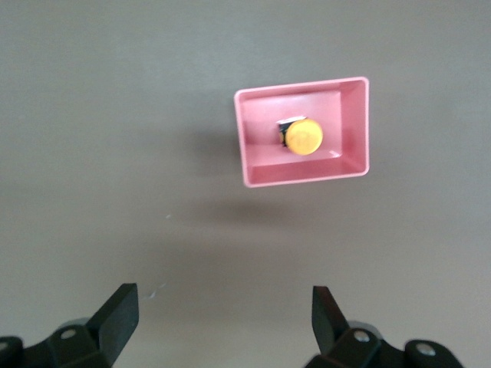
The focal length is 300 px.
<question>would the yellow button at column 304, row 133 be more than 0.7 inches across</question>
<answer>Yes.</answer>
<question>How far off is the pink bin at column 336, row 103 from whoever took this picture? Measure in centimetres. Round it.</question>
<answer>It's 39 centimetres away.</answer>
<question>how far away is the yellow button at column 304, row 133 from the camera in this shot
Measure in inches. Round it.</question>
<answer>That's 12 inches.</answer>
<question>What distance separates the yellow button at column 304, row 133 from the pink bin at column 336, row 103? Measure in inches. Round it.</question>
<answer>Around 4 inches, point to point.</answer>
